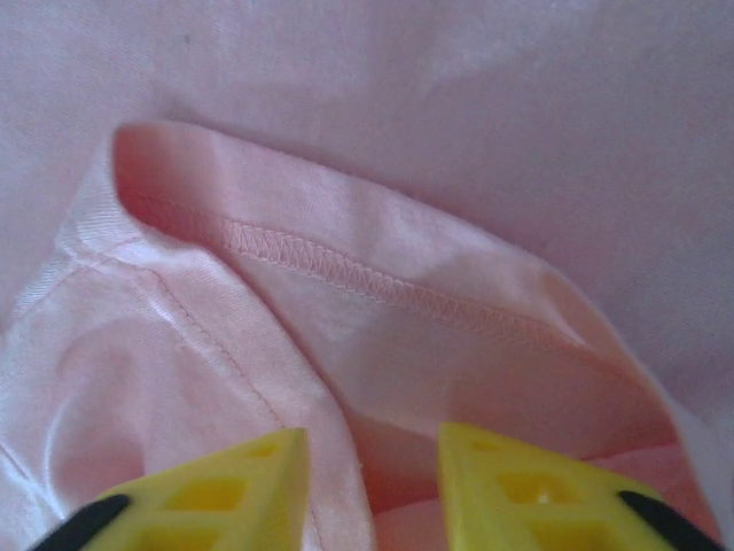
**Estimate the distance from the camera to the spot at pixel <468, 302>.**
9.3 cm from the camera.

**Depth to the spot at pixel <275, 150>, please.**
8.8 cm from the camera.

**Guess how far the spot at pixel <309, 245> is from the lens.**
9.4 cm or so.

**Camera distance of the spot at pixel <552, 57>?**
7.4 cm from the camera.

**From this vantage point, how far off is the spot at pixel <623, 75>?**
Approximately 7.3 cm.

